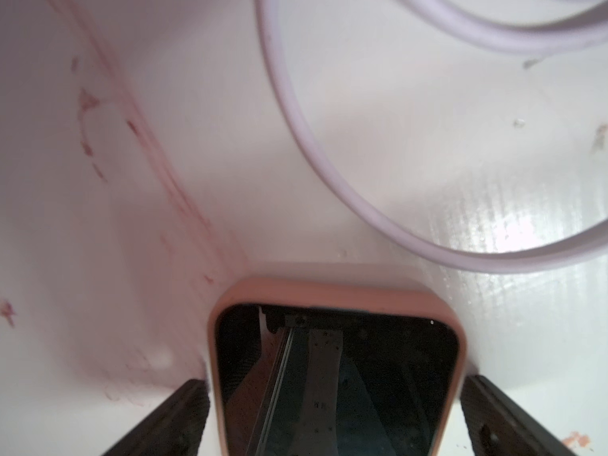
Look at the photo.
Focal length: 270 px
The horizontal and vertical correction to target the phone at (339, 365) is 0.1 cm right and 1.8 cm up.
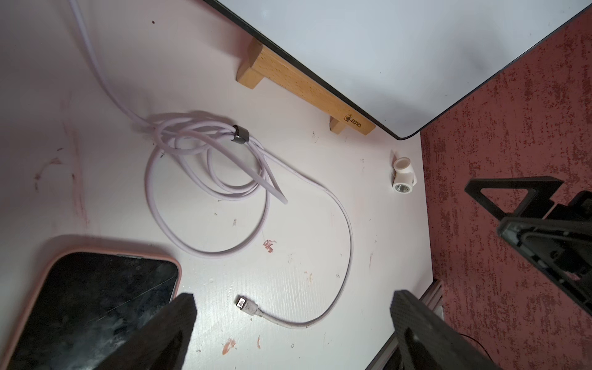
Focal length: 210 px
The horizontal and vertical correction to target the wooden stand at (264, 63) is 2.6 cm left and 9.4 cm up.
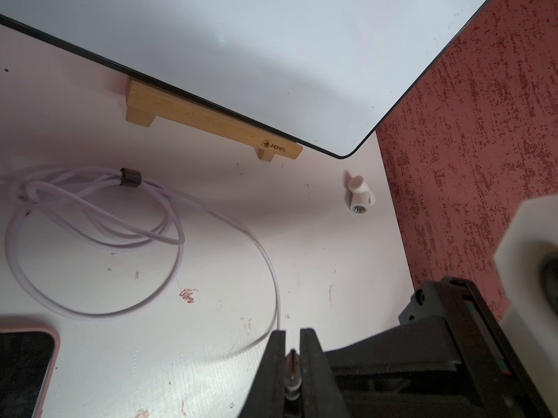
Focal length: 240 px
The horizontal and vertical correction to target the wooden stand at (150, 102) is 11.8 cm left and 7.3 cm up.
